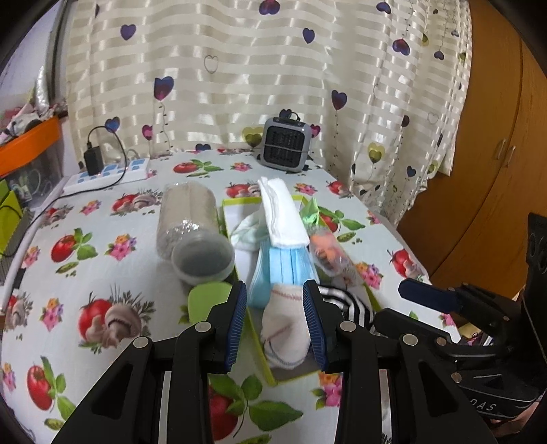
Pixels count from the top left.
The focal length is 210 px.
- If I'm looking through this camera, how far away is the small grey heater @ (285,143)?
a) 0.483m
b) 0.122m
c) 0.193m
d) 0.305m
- a) 0.483m
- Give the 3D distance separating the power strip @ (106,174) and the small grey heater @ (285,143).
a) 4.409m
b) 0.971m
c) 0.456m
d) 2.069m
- c) 0.456m
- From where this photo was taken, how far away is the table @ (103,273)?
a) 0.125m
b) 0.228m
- b) 0.228m
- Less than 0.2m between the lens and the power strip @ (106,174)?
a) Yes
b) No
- b) No
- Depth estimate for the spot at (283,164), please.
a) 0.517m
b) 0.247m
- a) 0.517m
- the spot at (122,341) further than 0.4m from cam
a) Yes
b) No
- b) No
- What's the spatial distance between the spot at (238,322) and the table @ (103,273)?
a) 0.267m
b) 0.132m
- a) 0.267m
